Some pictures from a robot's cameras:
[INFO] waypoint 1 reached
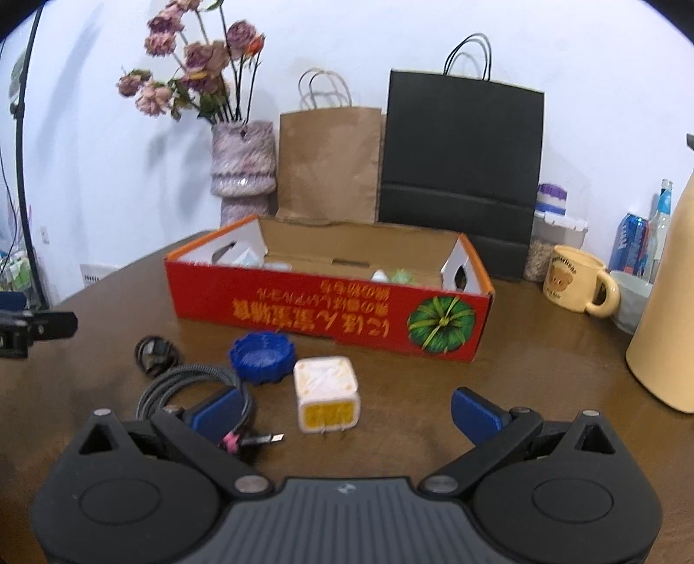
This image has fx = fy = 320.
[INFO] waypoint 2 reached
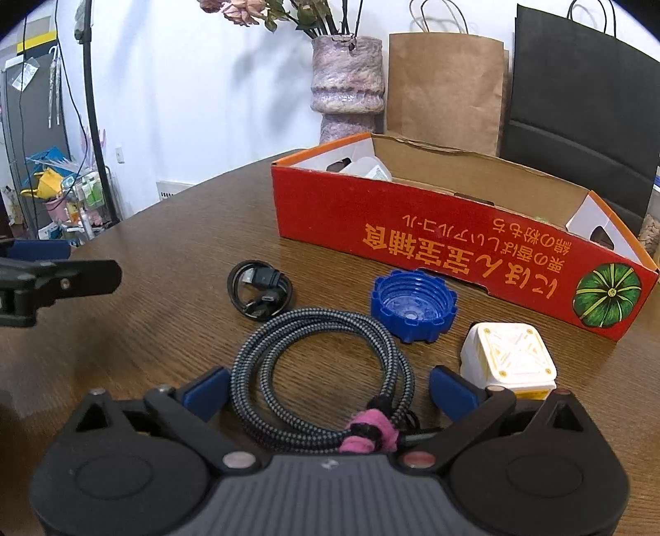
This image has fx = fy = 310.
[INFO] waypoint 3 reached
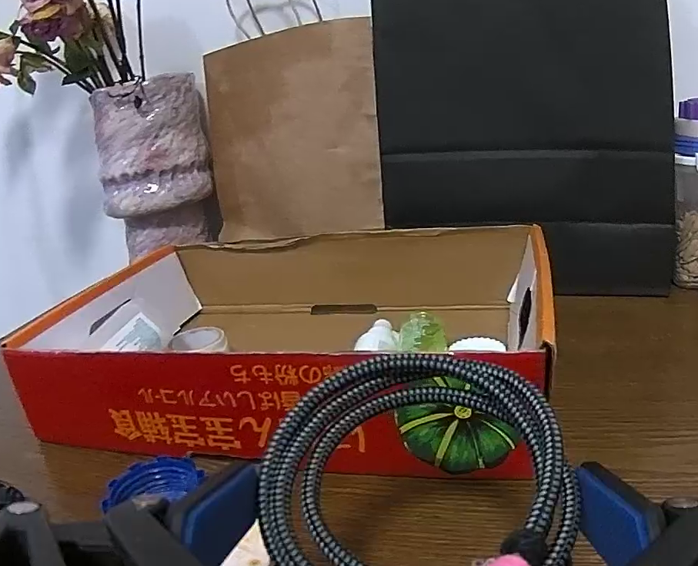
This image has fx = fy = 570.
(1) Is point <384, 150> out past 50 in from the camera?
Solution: No.
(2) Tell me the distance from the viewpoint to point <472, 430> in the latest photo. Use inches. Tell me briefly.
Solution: About 9.7 in from the camera.
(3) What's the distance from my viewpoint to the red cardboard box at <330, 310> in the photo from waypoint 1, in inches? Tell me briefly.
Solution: It's about 11.4 in away.
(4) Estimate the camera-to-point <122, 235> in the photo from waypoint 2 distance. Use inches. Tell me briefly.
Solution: I'd say 12.4 in.
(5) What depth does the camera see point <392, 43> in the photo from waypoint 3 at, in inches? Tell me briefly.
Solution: Maybe 18.4 in.
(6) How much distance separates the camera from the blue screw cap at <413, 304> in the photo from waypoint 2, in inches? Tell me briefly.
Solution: Roughly 7.2 in.
